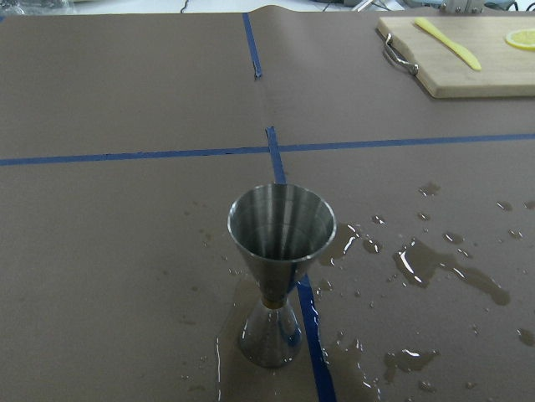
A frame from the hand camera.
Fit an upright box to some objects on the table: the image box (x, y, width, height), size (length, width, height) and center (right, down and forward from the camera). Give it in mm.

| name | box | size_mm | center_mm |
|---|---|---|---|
| metal jigger | [227, 184, 109, 184] | [44, 42, 114] | [5, 48, 216] |

